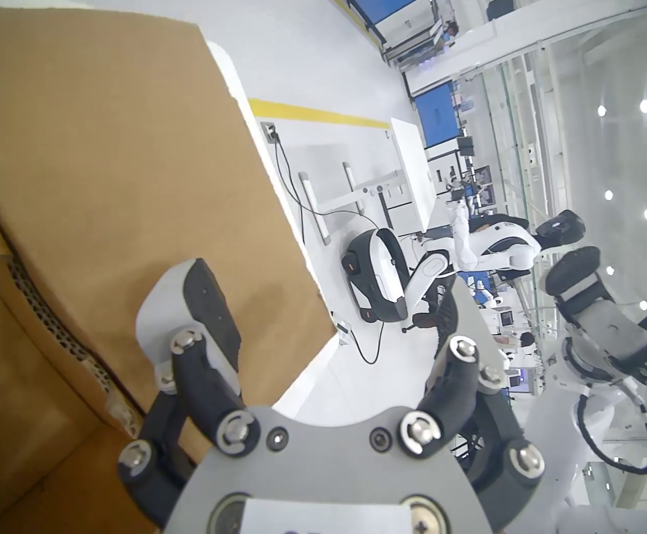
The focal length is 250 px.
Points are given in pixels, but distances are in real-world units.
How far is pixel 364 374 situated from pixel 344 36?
3574mm

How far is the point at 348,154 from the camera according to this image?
2.274 meters

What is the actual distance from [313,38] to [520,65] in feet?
16.381

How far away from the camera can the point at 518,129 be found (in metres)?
4.793

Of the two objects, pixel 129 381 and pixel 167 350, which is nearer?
pixel 167 350

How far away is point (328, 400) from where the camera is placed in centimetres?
144.6

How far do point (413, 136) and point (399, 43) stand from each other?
3965 millimetres

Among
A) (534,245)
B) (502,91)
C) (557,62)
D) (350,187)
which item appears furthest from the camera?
(502,91)

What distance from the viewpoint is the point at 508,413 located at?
2.71 inches

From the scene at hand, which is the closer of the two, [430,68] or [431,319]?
[431,319]

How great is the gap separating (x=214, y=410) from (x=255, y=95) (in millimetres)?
1696

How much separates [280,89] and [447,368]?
6.394 feet

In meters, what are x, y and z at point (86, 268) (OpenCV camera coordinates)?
(-0.092, 0.000, 0.093)

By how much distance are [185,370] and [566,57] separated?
22.848 ft

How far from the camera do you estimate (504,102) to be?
4709 mm

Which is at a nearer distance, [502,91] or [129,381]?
[129,381]

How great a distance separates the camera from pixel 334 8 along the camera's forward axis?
256.8 cm

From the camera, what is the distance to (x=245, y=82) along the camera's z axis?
131.5 centimetres

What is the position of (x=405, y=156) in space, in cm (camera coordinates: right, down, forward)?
(42.2, -56.9, 123.3)

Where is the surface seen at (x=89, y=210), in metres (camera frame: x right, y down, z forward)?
(-0.092, -0.022, 0.094)

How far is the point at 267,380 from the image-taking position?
15.0cm

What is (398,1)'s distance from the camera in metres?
3.021

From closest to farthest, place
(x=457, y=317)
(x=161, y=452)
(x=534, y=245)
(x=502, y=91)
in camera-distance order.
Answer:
(x=161, y=452) < (x=457, y=317) < (x=534, y=245) < (x=502, y=91)
